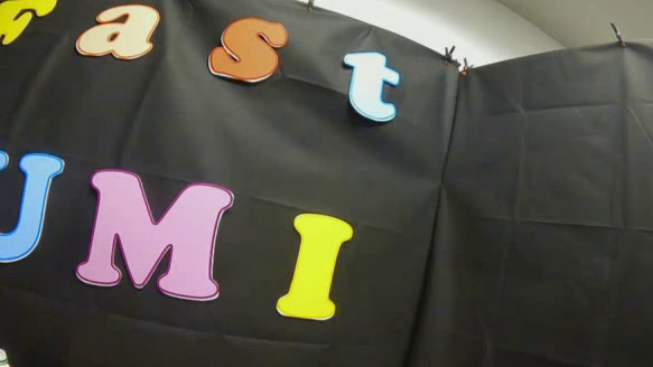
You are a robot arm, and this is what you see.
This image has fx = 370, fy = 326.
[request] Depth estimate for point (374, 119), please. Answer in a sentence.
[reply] The range from the camera to point (374, 119) is 114.4 centimetres.
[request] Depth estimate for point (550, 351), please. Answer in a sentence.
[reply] The range from the camera to point (550, 351) is 68.6 centimetres.
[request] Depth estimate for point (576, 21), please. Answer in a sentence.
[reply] The range from the camera to point (576, 21) is 232.0 centimetres.
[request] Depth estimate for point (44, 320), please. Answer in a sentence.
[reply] The range from the camera to point (44, 320) is 63.7 centimetres.
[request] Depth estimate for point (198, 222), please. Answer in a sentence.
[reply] The range from the camera to point (198, 222) is 85.5 centimetres.
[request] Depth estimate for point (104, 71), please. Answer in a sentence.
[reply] The range from the camera to point (104, 71) is 84.3 centimetres.
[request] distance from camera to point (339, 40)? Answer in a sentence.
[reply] From the viewpoint of this photo, point (339, 40) is 119.2 centimetres away.
